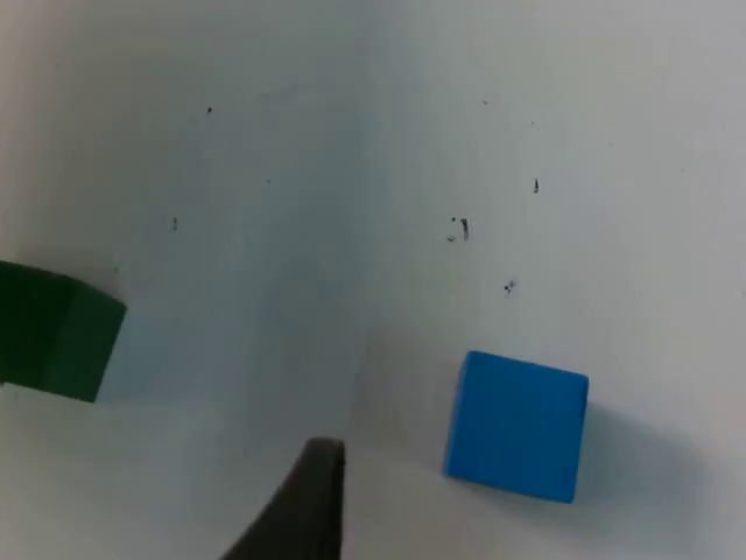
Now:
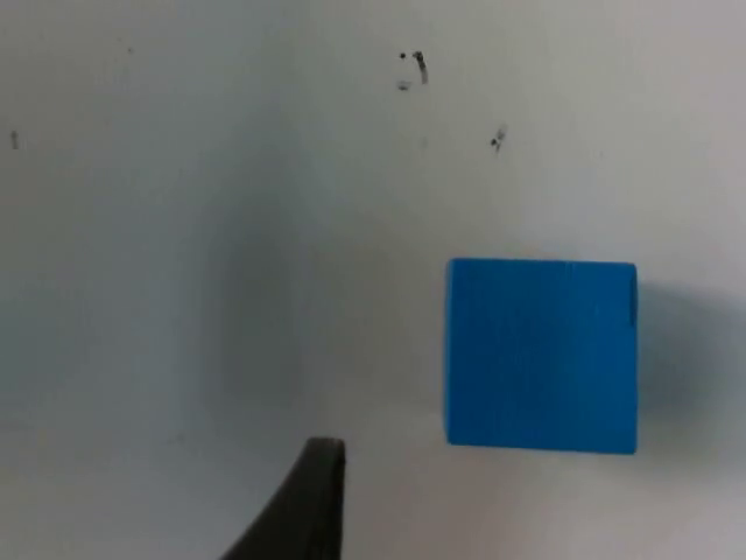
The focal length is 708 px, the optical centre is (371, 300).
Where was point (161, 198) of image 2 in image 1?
[268, 280]
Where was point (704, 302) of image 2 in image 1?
[636, 425]
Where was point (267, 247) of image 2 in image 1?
[336, 328]
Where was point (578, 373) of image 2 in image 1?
[541, 440]
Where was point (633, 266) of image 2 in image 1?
[587, 377]
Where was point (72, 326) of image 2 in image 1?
[184, 356]
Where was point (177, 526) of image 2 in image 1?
[226, 519]
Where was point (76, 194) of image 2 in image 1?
[209, 266]
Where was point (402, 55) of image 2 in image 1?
[453, 219]
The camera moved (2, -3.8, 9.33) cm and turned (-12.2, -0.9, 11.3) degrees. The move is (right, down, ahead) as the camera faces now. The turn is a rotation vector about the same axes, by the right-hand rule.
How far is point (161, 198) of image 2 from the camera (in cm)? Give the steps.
Match in image 1: (268, 280)
Lens distortion: small
With the camera's turn undone = (268, 280) rotated by (12.2, 0.9, -11.3) degrees = (260, 147)
Shift in x = 260 - 161 = 99 px
Pixels from centre = 260 - 371 = -111 px
Depth = (focal length * move right - pixels from centre * move ahead) / shift = (708 * 2 - (-111) * 9.33) / 99 = (1416 - (-1035.63)) / 99 = 2451.63 / 99 = 24.8 cm
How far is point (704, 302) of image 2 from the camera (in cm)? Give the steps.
Match in image 1: (636, 425)
Lens distortion: small
With the camera's turn undone = (636, 425) rotated by (12.2, 0.9, -11.3) degrees = (651, 219)
Shift in y = 219 - 302 = -83 px
Pixels from centre = 219 - 300 = -81 px
Depth = (focal length * move down - pixels from centre * move ahead) / shift = (708 * (-3.8) - (-81) * 9.33) / (-83) = (-2690.4 - (-755.73)) / (-83) = -1934.67 / (-83) = 23.3 cm
